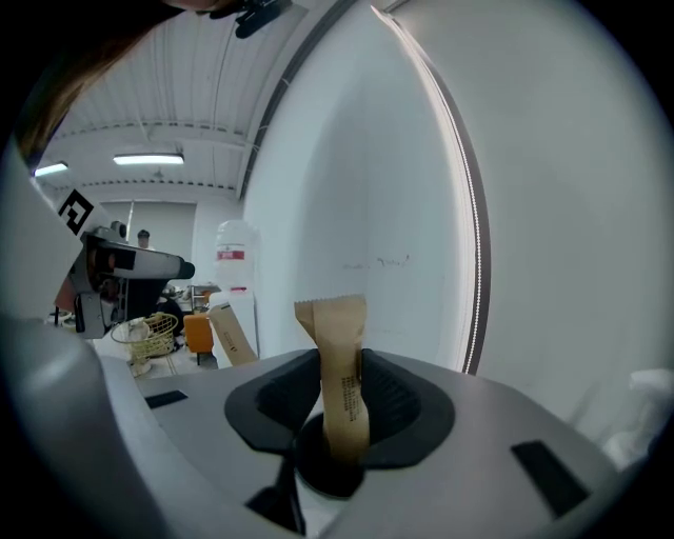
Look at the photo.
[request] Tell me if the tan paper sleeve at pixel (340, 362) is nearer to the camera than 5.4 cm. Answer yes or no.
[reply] No
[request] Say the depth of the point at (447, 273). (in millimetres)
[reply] 141 mm
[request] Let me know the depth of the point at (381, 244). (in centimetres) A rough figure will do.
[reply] 21 cm
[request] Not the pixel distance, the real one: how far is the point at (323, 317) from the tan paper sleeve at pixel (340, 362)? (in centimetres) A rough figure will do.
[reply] 4 cm
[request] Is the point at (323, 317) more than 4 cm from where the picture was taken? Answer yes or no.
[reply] Yes
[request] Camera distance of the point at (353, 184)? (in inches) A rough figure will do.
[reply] 10 in
